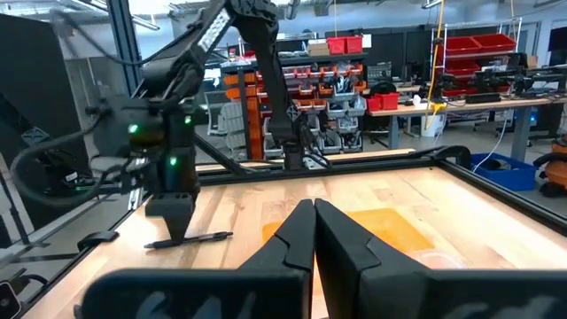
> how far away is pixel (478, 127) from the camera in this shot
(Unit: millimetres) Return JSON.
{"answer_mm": 3889}
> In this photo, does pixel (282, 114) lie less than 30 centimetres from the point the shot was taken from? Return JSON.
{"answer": false}
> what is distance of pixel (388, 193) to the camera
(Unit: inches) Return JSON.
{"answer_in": 23.3}
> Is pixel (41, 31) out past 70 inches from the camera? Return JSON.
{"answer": true}
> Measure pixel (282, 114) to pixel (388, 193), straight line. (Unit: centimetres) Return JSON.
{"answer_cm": 29.1}
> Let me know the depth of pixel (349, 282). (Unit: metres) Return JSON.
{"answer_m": 0.065}
